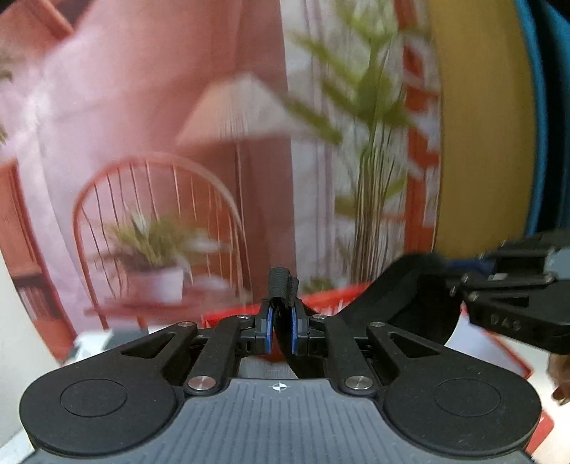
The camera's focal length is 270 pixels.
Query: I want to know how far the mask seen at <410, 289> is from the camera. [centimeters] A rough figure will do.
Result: Estimated at 19 cm.
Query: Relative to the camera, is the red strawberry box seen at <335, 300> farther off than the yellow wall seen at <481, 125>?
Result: no
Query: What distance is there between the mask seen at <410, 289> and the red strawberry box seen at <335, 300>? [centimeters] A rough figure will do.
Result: About 14 cm.
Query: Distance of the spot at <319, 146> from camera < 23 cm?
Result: no
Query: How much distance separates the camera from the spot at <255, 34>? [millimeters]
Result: 402 mm.
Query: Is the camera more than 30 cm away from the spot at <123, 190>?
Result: yes
